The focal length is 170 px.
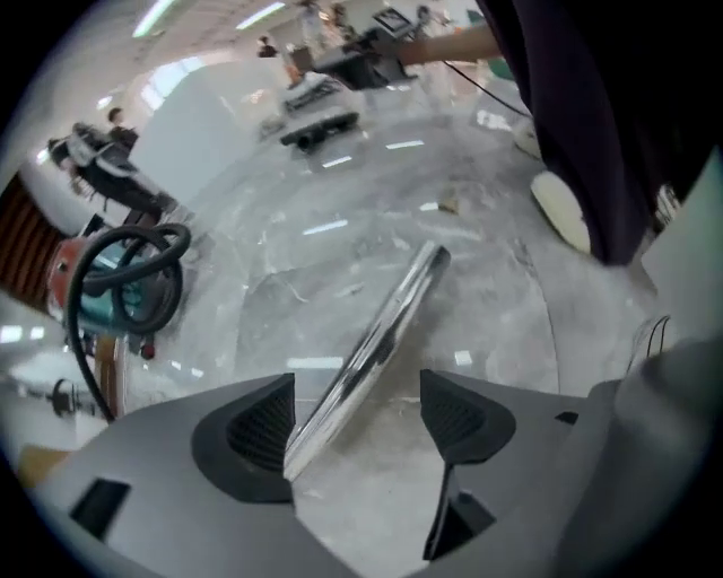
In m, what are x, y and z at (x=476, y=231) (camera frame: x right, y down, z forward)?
(0.141, -0.073, 0.179)

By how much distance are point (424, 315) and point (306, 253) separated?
181mm

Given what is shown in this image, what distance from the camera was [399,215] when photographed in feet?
0.719

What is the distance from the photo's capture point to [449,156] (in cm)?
24.0

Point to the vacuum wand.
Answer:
(384,329)

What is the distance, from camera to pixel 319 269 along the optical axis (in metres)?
0.225

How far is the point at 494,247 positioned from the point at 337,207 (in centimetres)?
23.2

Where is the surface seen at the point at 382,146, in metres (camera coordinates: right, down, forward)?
(0.048, -0.316, 0.302)

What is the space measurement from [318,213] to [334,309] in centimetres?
17.3

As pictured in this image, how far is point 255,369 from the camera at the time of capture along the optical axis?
0.655ft

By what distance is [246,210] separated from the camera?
0.363 metres

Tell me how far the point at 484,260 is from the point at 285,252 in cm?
27.5

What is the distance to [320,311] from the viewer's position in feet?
0.662

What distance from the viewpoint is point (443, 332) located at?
0.508 feet

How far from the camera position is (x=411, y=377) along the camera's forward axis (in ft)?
0.490

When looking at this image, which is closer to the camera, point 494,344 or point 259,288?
point 494,344

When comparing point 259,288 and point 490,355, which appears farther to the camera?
point 259,288
